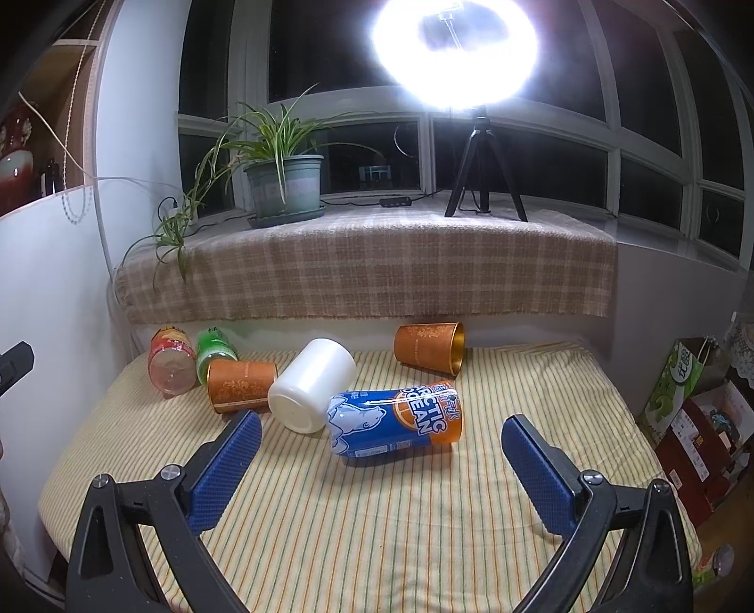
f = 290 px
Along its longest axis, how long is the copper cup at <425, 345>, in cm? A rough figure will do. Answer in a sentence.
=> The longest side of the copper cup at <425, 345> is approximately 10 cm.
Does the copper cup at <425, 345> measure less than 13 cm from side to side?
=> yes
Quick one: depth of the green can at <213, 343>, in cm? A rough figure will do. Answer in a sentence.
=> The green can at <213, 343> appears at a camera distance of 38 cm.
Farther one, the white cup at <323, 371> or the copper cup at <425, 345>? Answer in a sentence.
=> Seen from the camera, of the white cup at <323, 371> and the copper cup at <425, 345> the further one is the copper cup.
